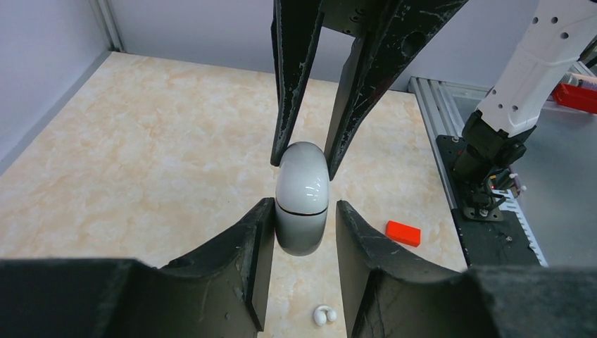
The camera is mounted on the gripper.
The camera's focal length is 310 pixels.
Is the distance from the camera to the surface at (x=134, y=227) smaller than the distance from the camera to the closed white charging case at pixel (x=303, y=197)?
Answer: no
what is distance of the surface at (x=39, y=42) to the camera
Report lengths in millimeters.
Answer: around 528 mm
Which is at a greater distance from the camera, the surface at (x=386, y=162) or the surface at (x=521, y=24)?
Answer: the surface at (x=521, y=24)
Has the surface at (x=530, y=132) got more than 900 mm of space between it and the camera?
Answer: no
